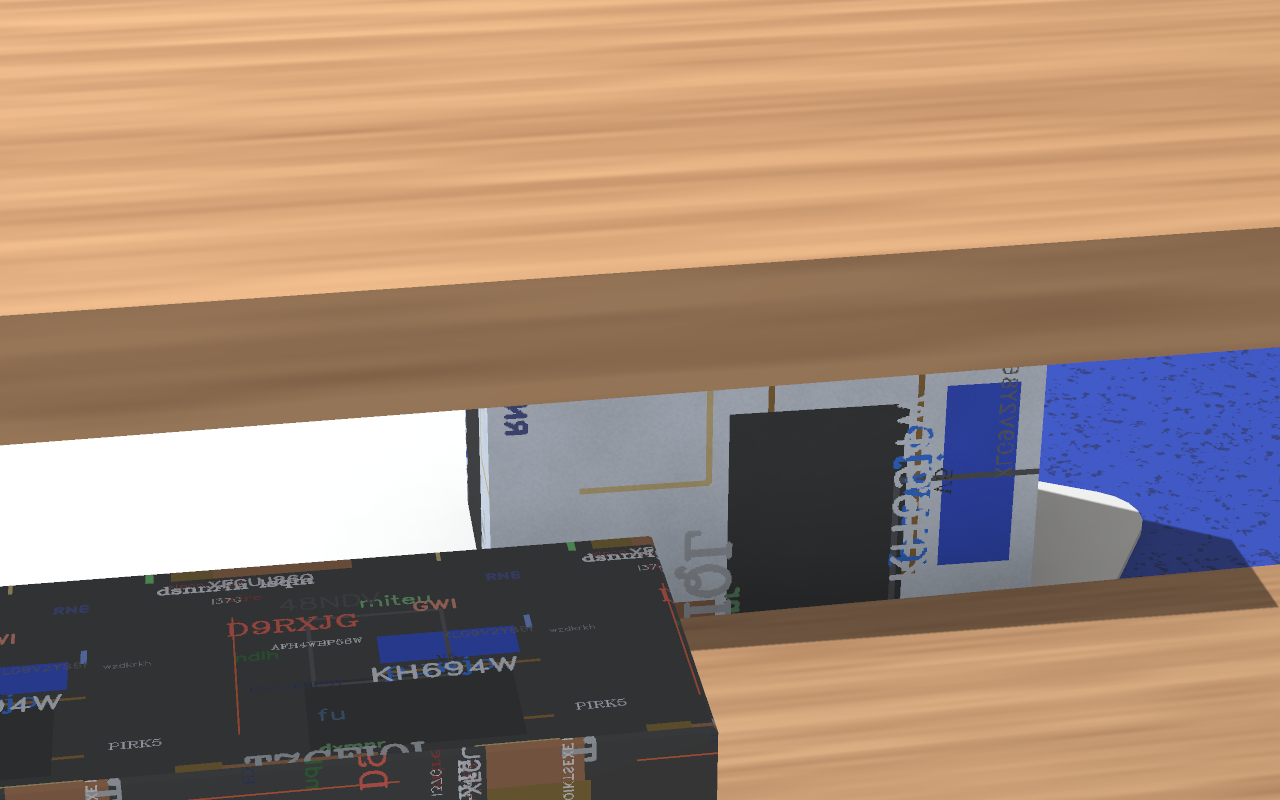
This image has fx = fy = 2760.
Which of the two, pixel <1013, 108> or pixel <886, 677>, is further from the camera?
pixel <886, 677>
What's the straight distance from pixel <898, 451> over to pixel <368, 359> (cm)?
33.4 centimeters
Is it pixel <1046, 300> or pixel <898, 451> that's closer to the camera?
pixel <1046, 300>
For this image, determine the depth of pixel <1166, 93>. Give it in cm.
36.2 centimeters
